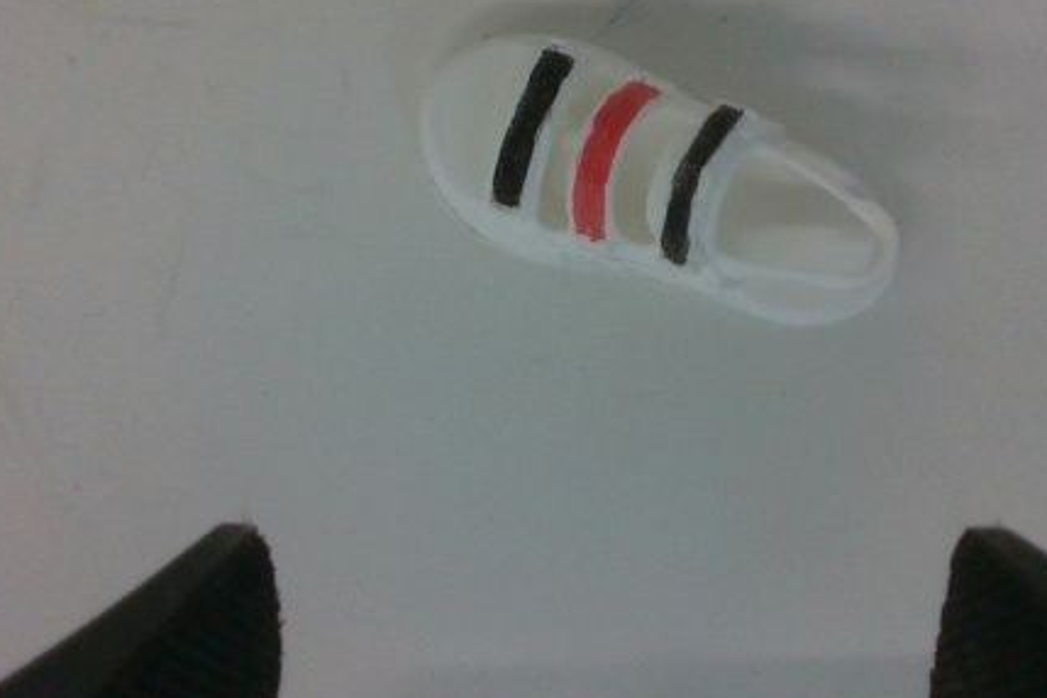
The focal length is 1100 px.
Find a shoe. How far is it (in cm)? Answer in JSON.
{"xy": [650, 174], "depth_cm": 25.6}
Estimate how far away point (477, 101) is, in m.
0.29
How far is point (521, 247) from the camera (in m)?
0.30
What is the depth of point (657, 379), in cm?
30.8
